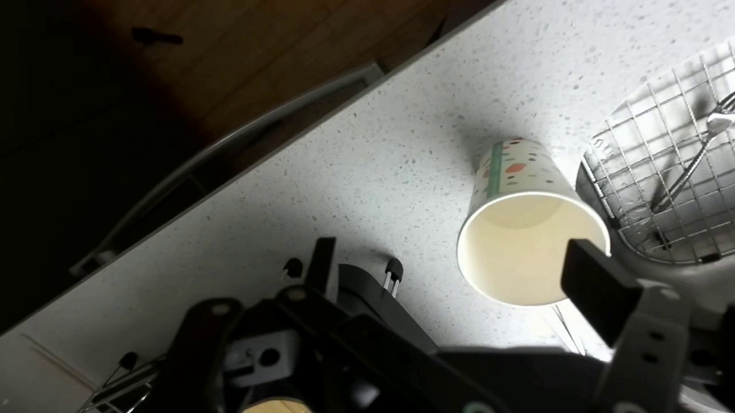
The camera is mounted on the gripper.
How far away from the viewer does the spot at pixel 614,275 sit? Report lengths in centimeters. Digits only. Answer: 12.8
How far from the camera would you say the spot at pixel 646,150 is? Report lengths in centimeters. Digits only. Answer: 54.3
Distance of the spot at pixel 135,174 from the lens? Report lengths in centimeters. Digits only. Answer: 119.1
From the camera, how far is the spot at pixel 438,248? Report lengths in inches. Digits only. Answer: 15.9
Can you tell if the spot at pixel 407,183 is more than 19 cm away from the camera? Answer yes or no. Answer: Yes
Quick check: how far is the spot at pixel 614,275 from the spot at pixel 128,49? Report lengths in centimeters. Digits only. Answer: 161.8
